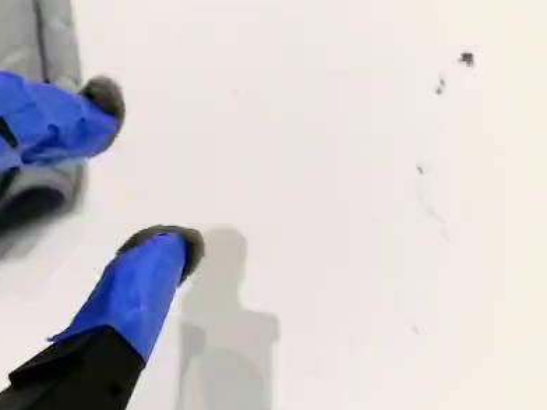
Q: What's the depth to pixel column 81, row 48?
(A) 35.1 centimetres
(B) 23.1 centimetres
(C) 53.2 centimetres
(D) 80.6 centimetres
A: B
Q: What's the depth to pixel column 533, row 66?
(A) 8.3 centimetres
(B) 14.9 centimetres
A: B
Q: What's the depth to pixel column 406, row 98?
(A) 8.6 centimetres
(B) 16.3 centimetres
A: B
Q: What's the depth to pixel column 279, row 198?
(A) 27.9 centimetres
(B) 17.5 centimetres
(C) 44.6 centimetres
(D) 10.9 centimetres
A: B
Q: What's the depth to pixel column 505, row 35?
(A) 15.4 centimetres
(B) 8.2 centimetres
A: A
